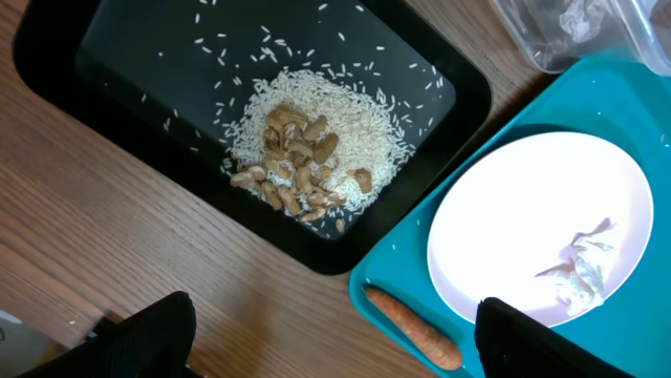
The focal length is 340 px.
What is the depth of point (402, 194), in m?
0.285
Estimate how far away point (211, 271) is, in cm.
31.4
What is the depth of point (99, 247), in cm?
30.4
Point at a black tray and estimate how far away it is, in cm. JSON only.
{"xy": [89, 42], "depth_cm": 24.6}
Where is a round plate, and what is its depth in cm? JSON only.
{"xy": [558, 182], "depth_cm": 28.3}
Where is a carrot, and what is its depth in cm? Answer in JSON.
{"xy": [430, 340], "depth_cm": 31.6}
